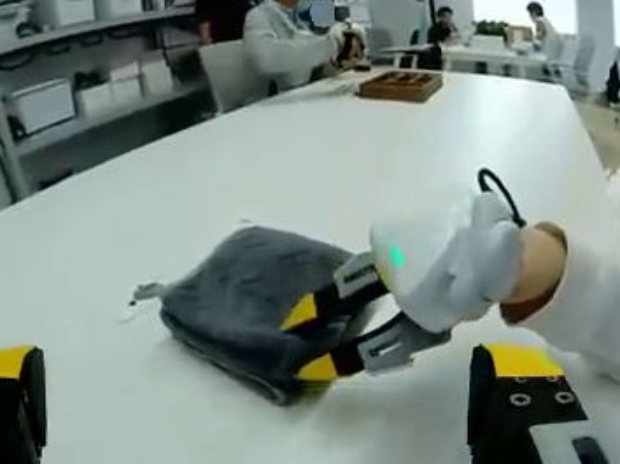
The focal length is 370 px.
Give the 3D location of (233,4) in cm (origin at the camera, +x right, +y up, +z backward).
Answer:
(-41.7, 134.6, -186.2)

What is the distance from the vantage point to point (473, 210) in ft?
0.564

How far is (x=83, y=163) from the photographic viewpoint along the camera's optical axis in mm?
2293

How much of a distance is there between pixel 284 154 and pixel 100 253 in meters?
0.467

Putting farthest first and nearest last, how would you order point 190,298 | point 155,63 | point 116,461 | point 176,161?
point 155,63
point 176,161
point 190,298
point 116,461

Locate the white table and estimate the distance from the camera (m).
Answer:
(123, 242), 0.548 m

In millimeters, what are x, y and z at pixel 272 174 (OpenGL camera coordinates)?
(-76, 118, -745)

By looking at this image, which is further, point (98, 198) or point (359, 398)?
point (98, 198)

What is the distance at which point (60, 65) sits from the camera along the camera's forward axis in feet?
6.389

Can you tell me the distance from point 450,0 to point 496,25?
2.340m

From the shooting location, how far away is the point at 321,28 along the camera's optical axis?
2302 millimetres

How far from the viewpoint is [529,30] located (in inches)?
119.43

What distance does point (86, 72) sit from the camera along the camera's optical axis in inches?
84.39

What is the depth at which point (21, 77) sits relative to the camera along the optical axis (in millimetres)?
1725

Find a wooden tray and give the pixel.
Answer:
(400, 86)

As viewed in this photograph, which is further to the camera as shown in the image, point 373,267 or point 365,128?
point 365,128

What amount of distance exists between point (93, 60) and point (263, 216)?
97.73 inches

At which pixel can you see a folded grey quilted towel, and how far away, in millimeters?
[237, 286], 363 millimeters

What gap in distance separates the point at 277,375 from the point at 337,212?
13.47 inches

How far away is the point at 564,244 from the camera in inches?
8.44
